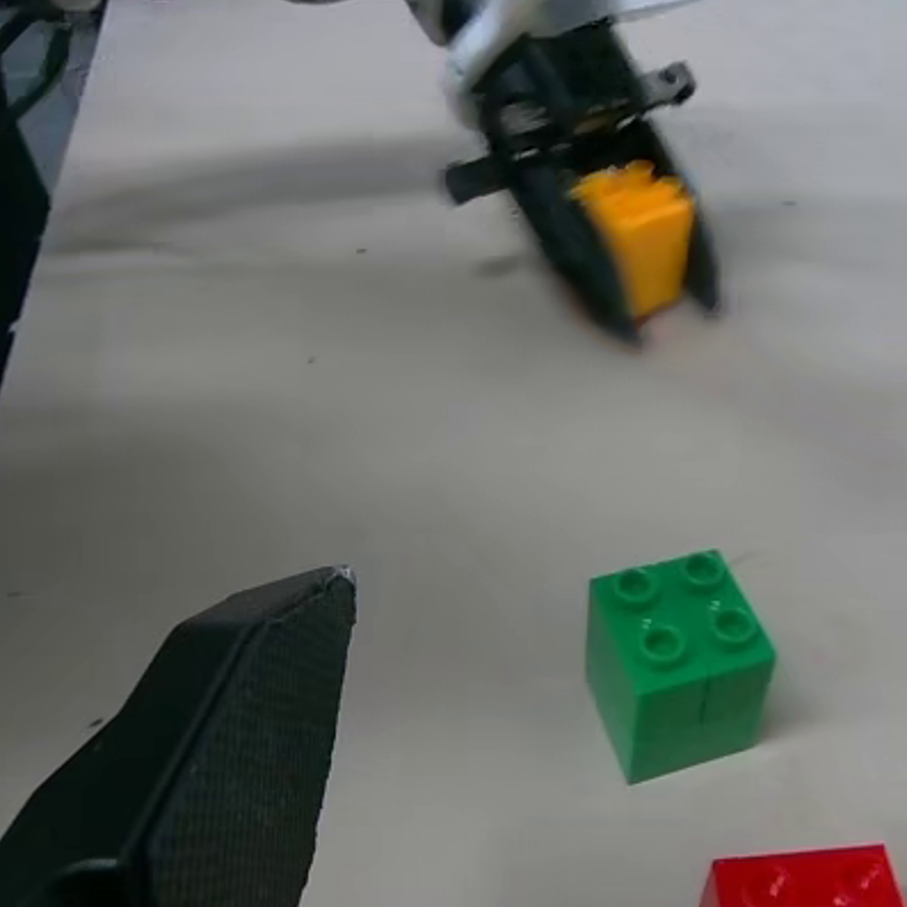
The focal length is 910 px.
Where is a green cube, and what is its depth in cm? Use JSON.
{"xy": [679, 656], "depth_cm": 17.7}
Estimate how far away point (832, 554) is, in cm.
24.1
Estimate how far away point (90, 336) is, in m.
0.302
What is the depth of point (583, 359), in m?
0.296
